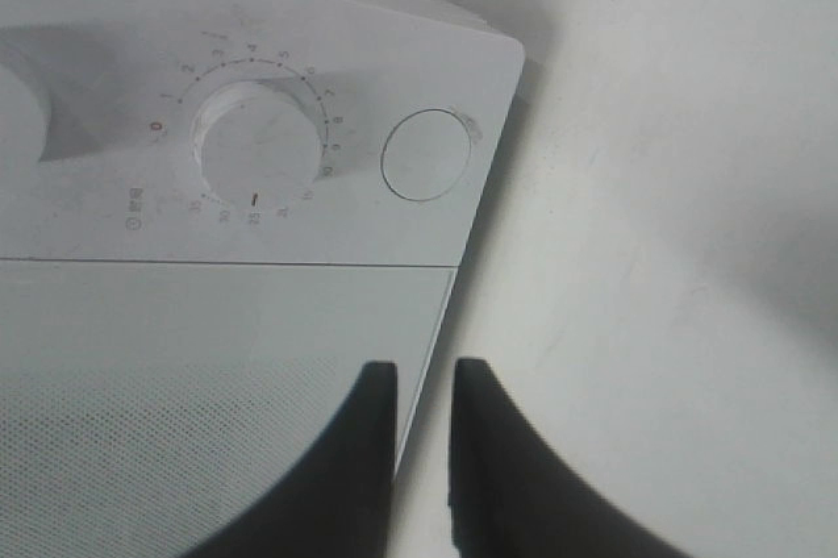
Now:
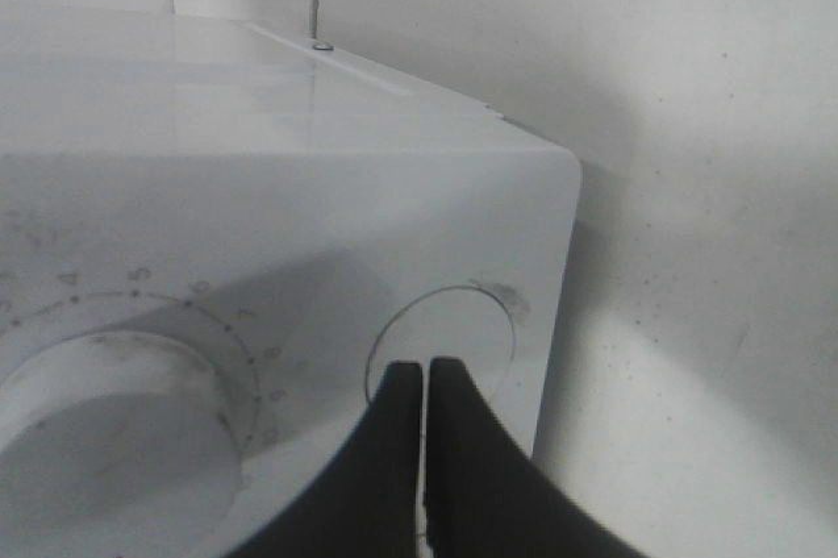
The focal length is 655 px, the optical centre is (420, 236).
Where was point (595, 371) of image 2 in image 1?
[515, 192]
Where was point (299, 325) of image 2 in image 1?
[354, 108]
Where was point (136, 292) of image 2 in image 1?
[280, 64]
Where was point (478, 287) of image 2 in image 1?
[454, 114]
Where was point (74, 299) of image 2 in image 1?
[251, 59]
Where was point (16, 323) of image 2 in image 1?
[223, 64]
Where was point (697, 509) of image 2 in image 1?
[555, 258]
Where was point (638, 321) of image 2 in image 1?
[544, 157]
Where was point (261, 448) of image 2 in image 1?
[321, 176]
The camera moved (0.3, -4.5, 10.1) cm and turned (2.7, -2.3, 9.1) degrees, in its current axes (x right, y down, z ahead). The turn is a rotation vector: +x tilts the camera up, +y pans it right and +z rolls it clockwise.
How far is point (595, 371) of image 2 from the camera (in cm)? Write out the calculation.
Match in image 1: (515, 192)
Lens distortion: small
With the camera's turn undone = (515, 192) rotated by (-2.7, 2.3, -9.1) degrees = (536, 206)
Disparity in y = 206 - 371 = -165 px
Pixels from centre = 206 - 236 = -30 px
Depth = (focal length × move down - pixels from centre × move ahead) / disparity = (655 × (-4.5) - (-30) × 10.1) / (-165) = (-2947.5 - (-303)) / (-165) = -2644.5 / (-165) = 16.0 cm
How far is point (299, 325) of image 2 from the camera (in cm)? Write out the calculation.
Match in image 1: (354, 108)
Lens distortion: small
With the camera's turn undone = (354, 108) rotated by (-2.7, 2.3, -9.1) degrees = (364, 150)
Disparity in y = 150 - 325 = -175 px
Pixels from centre = 150 - 236 = -86 px
Depth = (focal length × move down - pixels from centre × move ahead) / disparity = (655 × (-4.5) - (-86) × 10.1) / (-175) = (-2947.5 - (-868.6)) / (-175) = -2078.9 / (-175) = 11.9 cm
